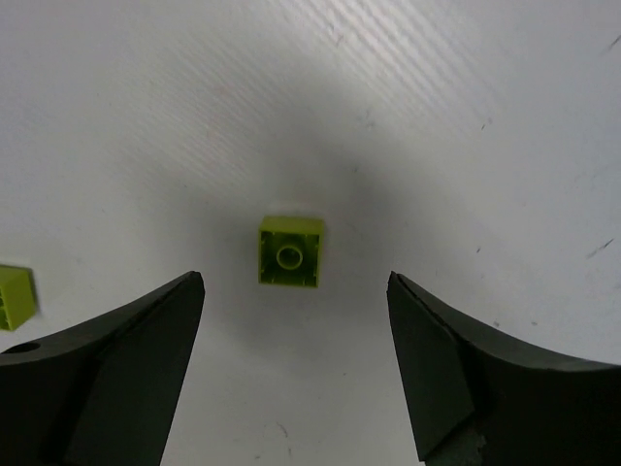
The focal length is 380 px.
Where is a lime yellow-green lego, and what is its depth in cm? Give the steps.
Pixel: (17, 306)
Edge pixels: (17, 268), (17, 326)
Apparent span = 326 - 268 = 58 px
True span ≈ 3.5 cm
Depth = focal length * true span / apparent span = 380 * 3.5 / 58 = 22.9 cm
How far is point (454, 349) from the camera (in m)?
0.082
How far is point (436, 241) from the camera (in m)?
0.209
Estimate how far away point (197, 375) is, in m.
0.255
